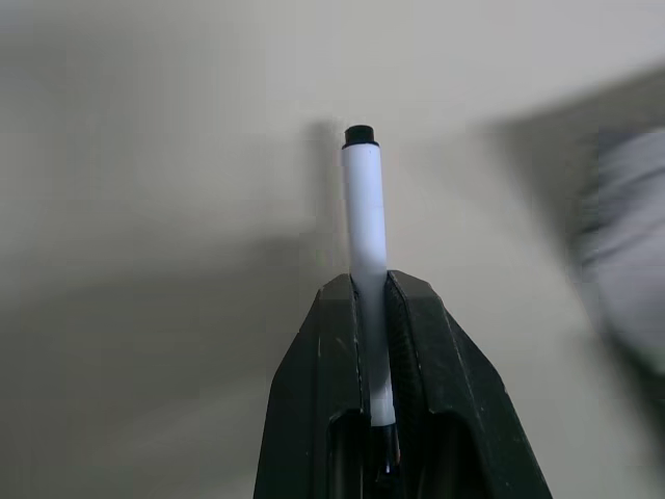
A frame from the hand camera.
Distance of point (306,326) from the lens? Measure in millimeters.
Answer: 75 millimeters
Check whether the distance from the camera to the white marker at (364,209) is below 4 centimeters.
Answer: no
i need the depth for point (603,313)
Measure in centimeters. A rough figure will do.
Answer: 12 centimeters
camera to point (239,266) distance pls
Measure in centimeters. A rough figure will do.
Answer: 11 centimeters
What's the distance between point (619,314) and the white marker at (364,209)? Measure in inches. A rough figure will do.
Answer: 3 inches
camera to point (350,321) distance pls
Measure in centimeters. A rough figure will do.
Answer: 7 centimeters
